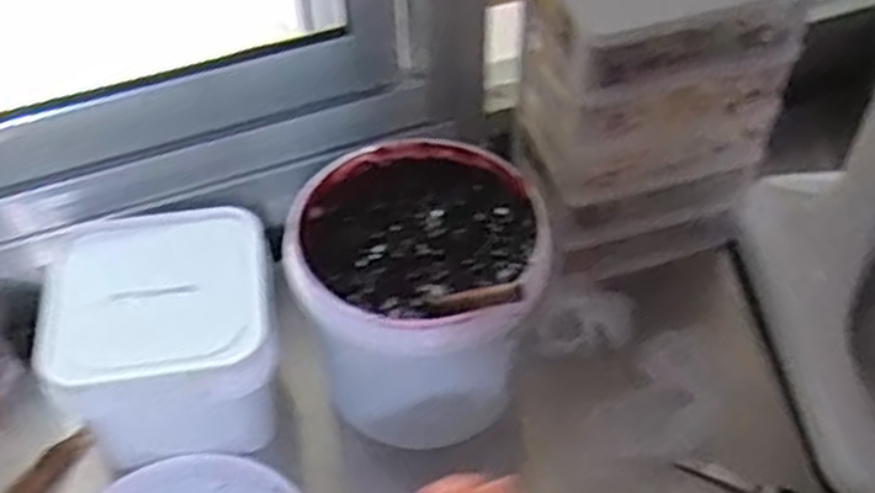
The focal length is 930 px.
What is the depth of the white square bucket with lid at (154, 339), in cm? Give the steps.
Endpoints: (154, 214), (154, 461)
True size ≈ 20.5 cm
Apparent size = 461 - 214 = 247 px
Depth = focal length * true size / apparent size = 930 * 20.5 / 247 = 77.2 cm
